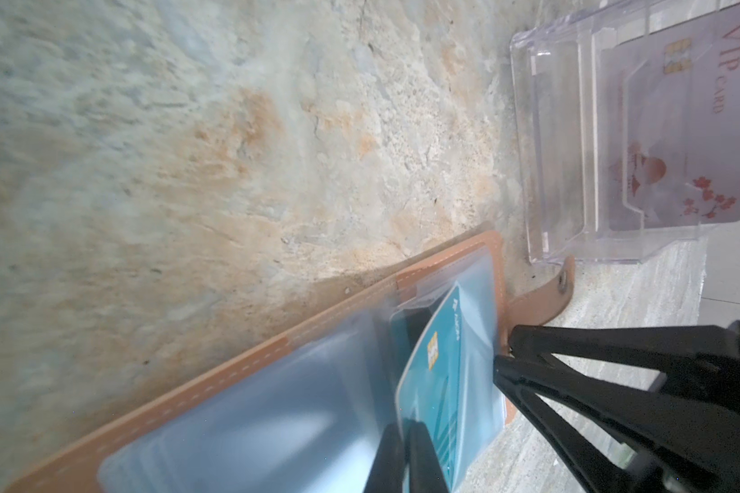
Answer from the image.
left-right and up-down from the tool axis to the teal credit card seen at column 428, row 389	Right by 0.3 in, up by 0.1 in.
the teal credit card seen at column 428, row 389 camera depth	4.2 in.
